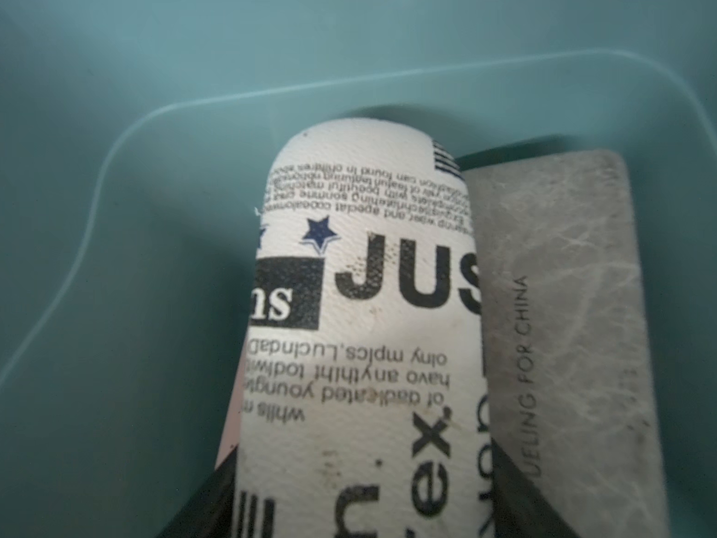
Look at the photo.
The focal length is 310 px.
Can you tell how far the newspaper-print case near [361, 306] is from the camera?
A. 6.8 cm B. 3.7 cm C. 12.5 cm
A
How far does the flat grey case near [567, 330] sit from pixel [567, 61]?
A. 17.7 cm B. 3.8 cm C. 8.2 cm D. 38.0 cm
C
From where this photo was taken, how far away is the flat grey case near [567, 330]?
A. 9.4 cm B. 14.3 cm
A
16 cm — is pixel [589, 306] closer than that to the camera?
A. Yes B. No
A
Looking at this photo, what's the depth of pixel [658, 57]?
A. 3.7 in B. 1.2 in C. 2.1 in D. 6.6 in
A
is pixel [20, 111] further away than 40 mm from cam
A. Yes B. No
A
